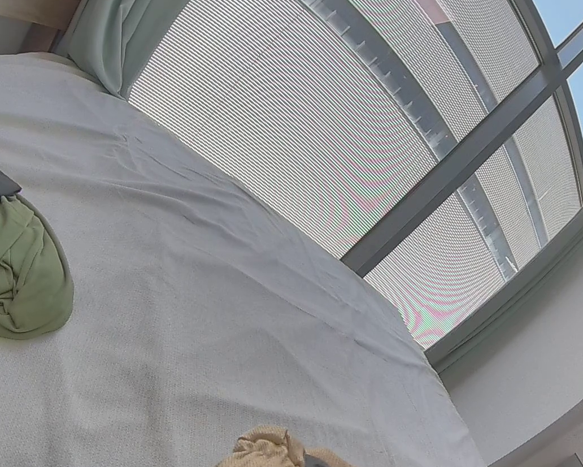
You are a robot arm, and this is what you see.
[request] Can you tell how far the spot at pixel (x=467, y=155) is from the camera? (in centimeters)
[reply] Depth: 134.1 cm.
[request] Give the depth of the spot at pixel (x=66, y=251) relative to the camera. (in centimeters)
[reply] The camera is 27.3 cm from the spot at pixel (x=66, y=251).
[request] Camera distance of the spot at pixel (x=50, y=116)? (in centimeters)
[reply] Approximately 45.9 cm.
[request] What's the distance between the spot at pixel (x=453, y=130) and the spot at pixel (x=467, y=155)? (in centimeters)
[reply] Straight line: 14.9 cm.
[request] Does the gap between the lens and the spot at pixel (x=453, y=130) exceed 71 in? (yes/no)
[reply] no
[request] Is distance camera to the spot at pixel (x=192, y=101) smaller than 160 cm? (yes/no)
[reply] yes
